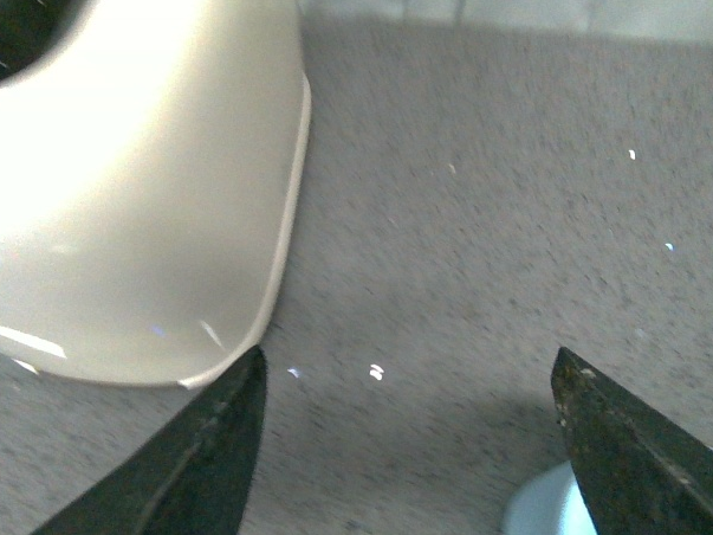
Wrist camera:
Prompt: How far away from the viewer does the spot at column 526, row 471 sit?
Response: 23.2 centimetres

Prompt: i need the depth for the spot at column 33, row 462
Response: 22.2 centimetres

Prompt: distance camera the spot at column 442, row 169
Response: 32.9 centimetres

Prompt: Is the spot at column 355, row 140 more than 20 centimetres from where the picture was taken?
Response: Yes

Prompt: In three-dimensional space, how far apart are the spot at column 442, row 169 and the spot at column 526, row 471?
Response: 19.7 centimetres

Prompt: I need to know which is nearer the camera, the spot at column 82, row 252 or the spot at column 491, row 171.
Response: The spot at column 82, row 252

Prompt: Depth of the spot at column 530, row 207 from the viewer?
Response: 31.7 centimetres

